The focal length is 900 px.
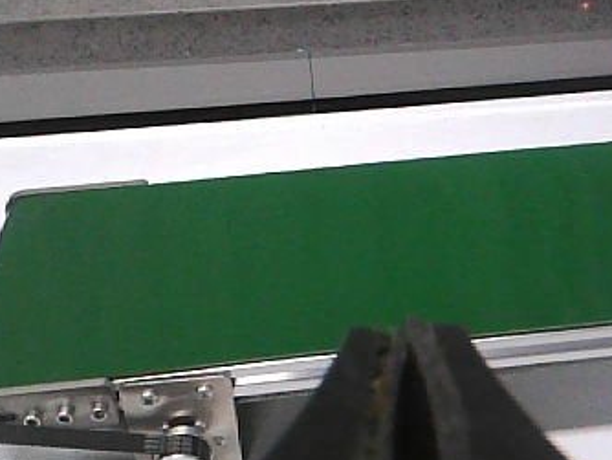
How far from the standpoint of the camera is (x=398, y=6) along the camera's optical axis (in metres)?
0.650

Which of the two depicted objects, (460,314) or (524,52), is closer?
(460,314)

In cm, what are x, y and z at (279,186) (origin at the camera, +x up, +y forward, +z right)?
(2.5, 51.7, -1.5)

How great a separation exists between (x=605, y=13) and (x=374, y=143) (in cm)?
20.0

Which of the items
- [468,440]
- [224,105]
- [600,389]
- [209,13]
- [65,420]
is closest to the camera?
[468,440]

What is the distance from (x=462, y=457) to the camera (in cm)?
8.3

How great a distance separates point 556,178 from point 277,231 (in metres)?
0.160

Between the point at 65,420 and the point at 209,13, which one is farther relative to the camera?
the point at 209,13

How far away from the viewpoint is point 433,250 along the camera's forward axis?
0.461 m

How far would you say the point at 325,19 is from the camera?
0.657 meters

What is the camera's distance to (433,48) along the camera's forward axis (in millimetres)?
679

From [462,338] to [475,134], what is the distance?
0.570 metres

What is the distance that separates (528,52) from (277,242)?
0.313 m

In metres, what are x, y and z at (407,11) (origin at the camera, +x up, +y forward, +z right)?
(0.161, 0.654, 0.075)

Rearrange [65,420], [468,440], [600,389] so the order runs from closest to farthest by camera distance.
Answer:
[468,440] → [65,420] → [600,389]

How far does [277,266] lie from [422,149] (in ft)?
0.760

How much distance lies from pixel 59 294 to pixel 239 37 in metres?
0.277

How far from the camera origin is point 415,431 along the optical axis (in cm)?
10.9

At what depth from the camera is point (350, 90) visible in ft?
2.317

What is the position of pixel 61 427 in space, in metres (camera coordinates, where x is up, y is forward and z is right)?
(-0.085, 0.412, -0.105)

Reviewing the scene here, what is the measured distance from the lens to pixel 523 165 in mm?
511

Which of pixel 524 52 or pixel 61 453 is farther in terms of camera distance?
pixel 524 52

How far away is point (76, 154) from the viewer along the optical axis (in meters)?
0.690
